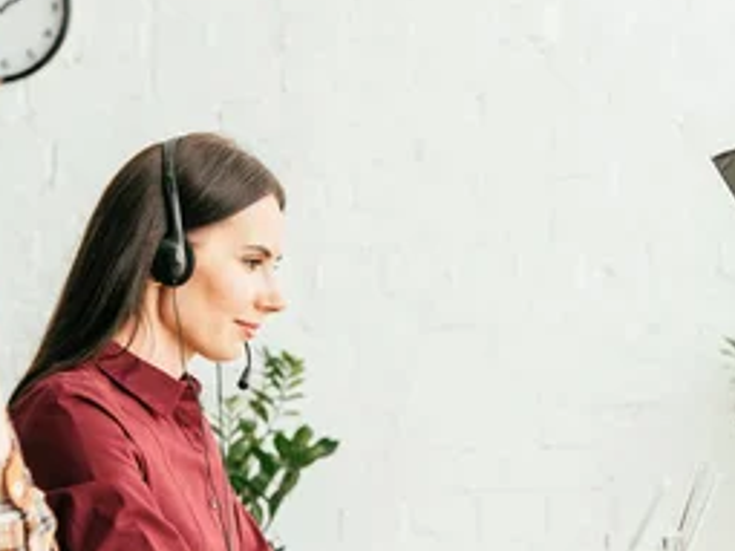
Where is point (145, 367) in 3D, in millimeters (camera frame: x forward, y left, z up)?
(2134, 242, -101)

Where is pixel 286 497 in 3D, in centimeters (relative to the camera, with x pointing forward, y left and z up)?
(384, 16, -44)

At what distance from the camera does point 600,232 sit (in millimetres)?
3771

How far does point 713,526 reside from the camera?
3.66 m

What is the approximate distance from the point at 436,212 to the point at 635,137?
0.42 metres

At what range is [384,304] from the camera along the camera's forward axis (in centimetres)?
385

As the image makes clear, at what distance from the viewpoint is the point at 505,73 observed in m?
3.83

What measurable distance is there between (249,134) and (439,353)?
0.59 metres

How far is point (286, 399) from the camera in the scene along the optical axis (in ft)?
12.3

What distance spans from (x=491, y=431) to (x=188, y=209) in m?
1.68

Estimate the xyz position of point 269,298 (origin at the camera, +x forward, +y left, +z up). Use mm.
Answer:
(2292, 115, -27)

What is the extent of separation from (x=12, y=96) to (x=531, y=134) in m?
1.09

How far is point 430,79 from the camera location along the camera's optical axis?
386cm

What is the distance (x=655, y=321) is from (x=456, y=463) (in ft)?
1.56

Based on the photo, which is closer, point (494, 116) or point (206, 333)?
point (206, 333)

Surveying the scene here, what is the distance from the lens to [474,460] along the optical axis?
12.5 feet

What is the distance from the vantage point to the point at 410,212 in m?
3.86

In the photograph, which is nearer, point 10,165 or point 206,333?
point 206,333

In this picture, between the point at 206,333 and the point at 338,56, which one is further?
the point at 338,56

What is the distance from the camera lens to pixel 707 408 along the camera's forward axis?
3706mm

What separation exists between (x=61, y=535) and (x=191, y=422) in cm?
38
